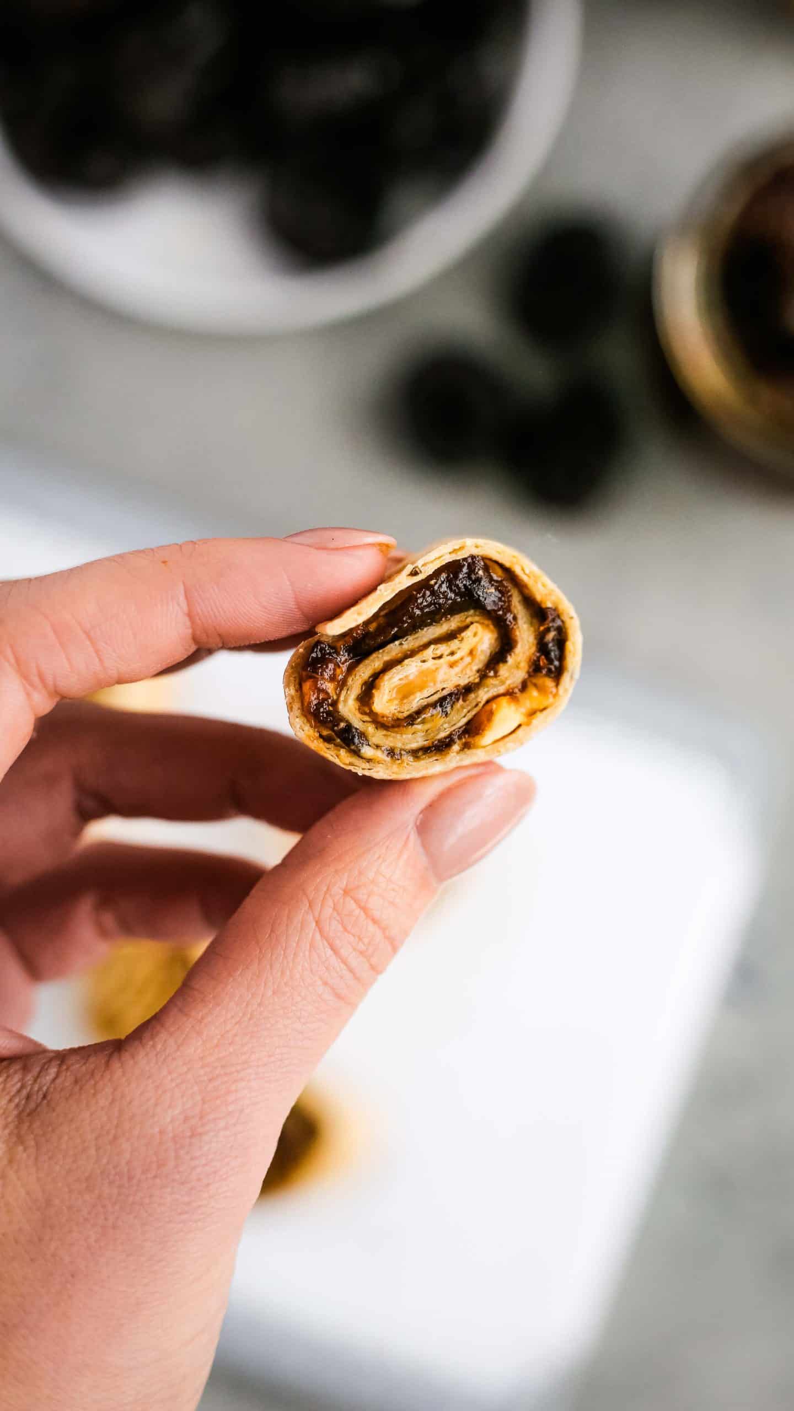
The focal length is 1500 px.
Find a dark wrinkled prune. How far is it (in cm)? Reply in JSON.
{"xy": [567, 283], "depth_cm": 35.0}
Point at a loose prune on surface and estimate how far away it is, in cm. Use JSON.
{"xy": [566, 442], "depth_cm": 35.1}
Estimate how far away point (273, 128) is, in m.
0.330
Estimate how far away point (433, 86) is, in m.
0.323
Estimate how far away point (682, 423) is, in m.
0.356
